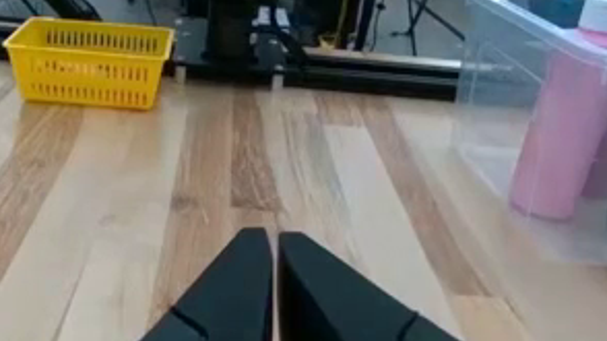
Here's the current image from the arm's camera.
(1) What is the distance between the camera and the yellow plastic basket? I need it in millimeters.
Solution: 620
